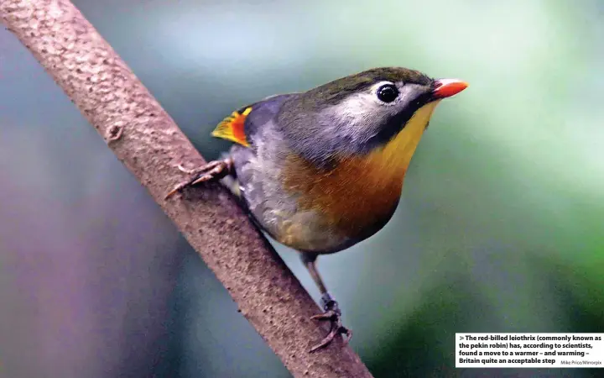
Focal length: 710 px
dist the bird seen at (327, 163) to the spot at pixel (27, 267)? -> ~8.3 cm
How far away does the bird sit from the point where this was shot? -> ~15.4 cm
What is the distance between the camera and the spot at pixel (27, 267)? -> ~17.9 cm
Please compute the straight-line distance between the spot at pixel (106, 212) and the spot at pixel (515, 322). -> ~10.7 cm
